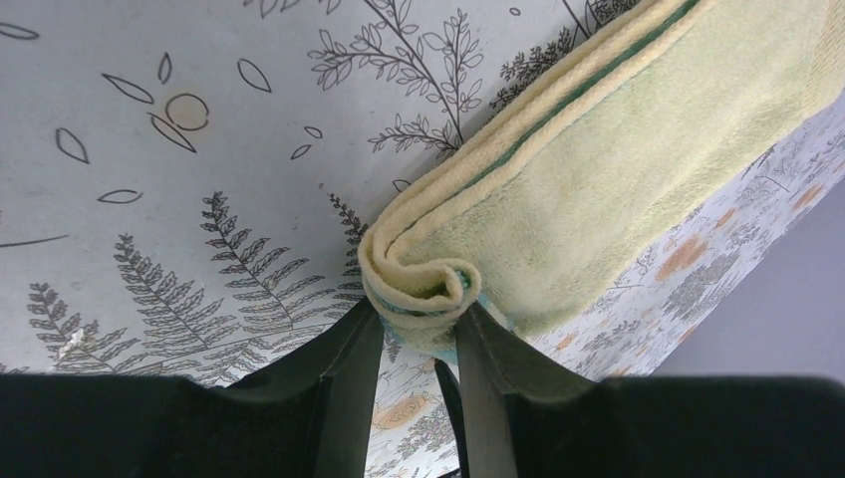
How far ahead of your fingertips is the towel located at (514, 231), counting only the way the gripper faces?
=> about 1.6 centimetres
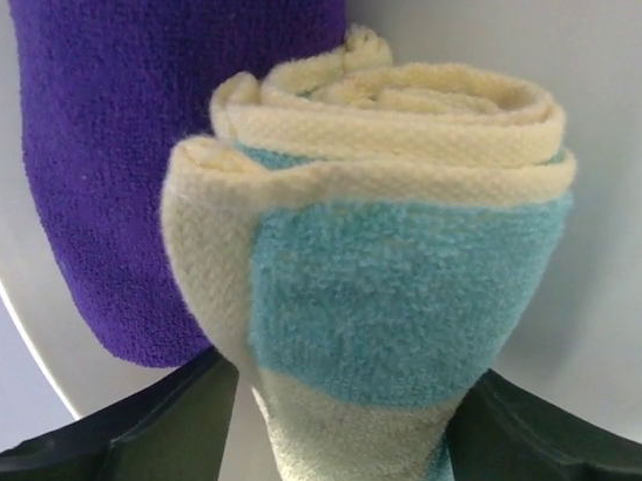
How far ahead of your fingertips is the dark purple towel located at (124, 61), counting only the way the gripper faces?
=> about 0.8 centimetres
